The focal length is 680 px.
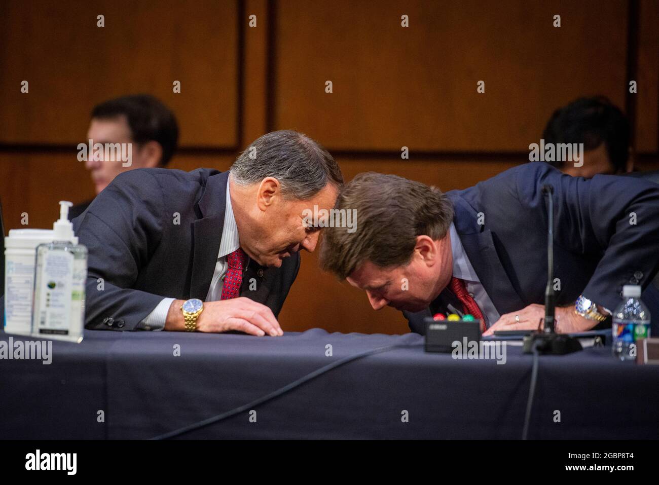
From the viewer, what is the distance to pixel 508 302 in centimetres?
193

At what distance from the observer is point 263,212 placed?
2043mm

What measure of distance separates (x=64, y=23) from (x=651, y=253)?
3.00 meters

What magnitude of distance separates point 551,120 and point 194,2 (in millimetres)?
1810

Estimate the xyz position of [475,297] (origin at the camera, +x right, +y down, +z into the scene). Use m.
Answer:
(0.43, 0.16, 2.01)

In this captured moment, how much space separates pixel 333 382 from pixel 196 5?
2670 mm

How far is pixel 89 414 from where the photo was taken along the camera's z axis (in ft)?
4.10

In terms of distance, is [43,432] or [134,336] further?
[134,336]

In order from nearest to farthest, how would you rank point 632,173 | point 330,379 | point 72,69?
point 330,379
point 632,173
point 72,69

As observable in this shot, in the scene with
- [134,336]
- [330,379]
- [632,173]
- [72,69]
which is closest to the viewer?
[330,379]

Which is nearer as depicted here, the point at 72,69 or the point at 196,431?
the point at 196,431

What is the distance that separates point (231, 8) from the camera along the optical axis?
133 inches

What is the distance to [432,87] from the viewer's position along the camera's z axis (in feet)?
11.0

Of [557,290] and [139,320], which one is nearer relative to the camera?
[139,320]

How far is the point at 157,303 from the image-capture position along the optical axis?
1668 millimetres

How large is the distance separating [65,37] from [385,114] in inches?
65.3

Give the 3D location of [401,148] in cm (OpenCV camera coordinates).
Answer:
(36, -46, 338)

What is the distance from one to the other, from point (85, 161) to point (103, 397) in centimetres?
251

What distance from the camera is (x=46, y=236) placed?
1373 mm

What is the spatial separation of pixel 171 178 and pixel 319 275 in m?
1.49

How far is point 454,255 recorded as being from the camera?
1989 mm
